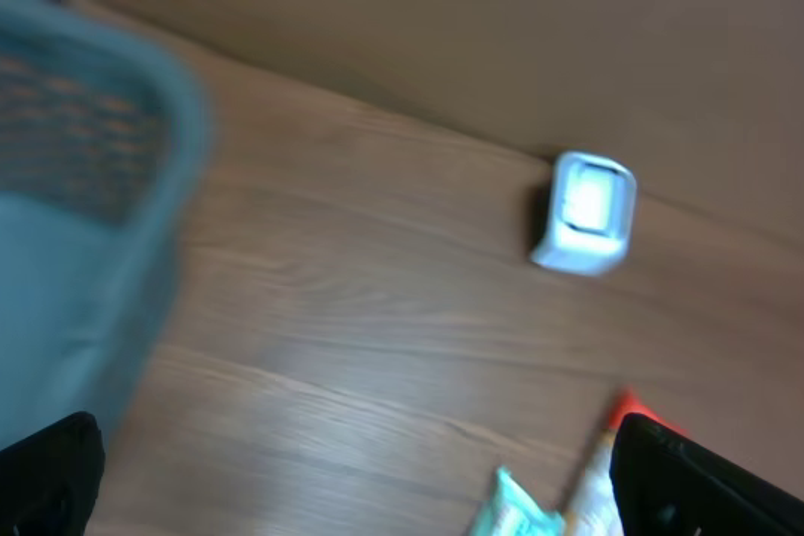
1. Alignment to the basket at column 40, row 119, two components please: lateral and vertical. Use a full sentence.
To face the basket head-on, the hand should translate 22.7 cm left and 1.6 cm up.
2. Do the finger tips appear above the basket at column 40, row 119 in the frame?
No.
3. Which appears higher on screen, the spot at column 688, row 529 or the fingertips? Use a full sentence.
The fingertips are higher in the image.
